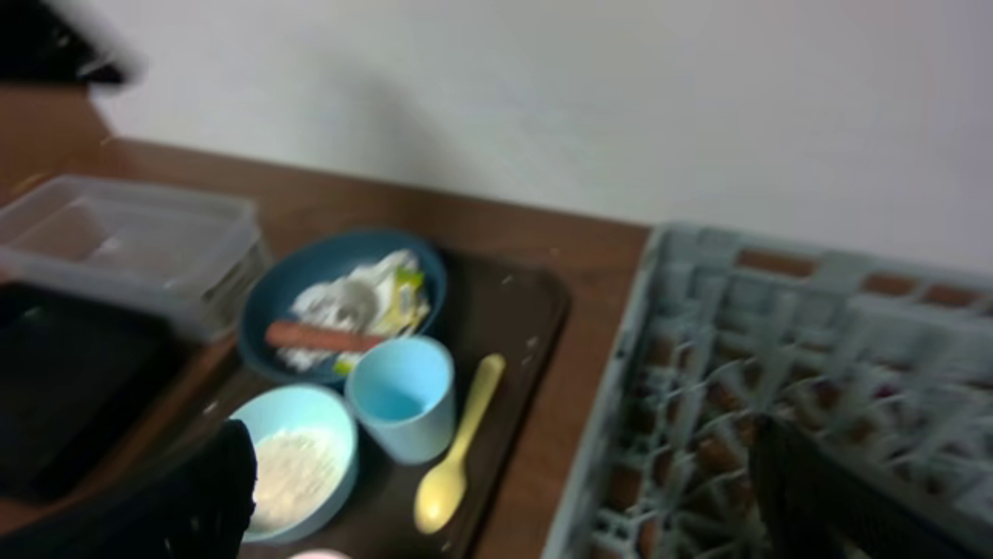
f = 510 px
Question: How much must you move, and which ways, to put your fingers on the spoon? Answer in a sentence.
Answer: 39 millimeters to the left, 235 millimeters down and 215 millimeters forward to get there.

Question: Must the end effector translate rightward to align with the light blue cup seen at 401,379?
Answer: No.

Question: If the hand keeps moving straight where it points, how far until the fingertips are level with the brown tray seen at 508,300? Tell me briefly.
Answer: 402 millimeters from the fingertips.

Question: Sideways move to line up with the sausage seen at 287,334, please. Tell me briefly.
Answer: For the sausage seen at 287,334: 197 millimeters to the left.

Question: how much left or right till im lined up with the bowl seen at 301,406
Tell me briefly.
Answer: 158 millimeters to the left, roughly.

Question: Would the sausage seen at 287,334 remain out ahead of the end effector after it moves 200 millimeters forward?
Answer: Yes.

Question: Test item: indicate whether the brown tray is located left or right of the gripper. Tell me briefly.
Answer: Right.

